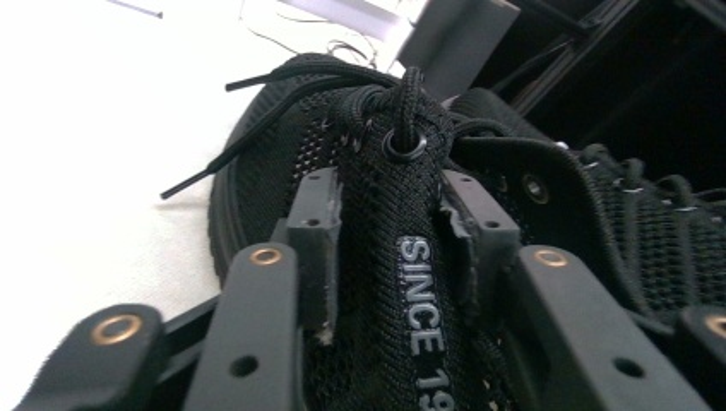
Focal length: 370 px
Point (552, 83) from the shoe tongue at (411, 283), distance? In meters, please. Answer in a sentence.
The distance separating point (552, 83) and the shoe tongue at (411, 283) is roughly 1.176 m.
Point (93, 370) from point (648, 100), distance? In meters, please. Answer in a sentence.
The distance separating point (93, 370) and point (648, 100) is roughly 1.253 m.
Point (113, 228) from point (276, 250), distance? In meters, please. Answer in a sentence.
The distance separating point (113, 228) and point (276, 250) is roughly 0.315 m.
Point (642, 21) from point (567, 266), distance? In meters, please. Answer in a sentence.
The distance separating point (642, 21) and point (567, 266) is roughly 1.218 m.
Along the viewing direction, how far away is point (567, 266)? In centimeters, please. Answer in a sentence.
Point (567, 266) is at a depth of 7.2 cm.
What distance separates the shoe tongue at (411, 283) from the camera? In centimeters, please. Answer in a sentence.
The z-distance from the camera to the shoe tongue at (411, 283) is 9.5 cm.
